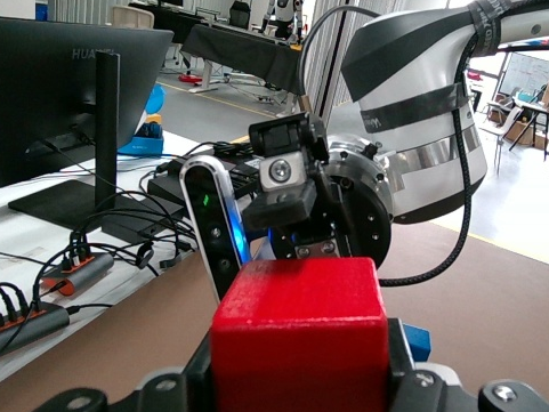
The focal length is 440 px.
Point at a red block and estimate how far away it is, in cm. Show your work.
Location: (300, 324)
Edges: (211, 356), (387, 349)
Span in the image = √((387 - 211)² + (356 - 349)²) = 176 px
Actual span ≈ 4.9 cm
Depth = focal length · actual span / span in the image = 440 · 4.9 / 176 = 12.2 cm
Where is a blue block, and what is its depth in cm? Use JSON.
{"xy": [419, 338], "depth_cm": 65.7}
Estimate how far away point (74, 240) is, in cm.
74.7
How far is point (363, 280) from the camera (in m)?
0.150
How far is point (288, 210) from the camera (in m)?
0.182
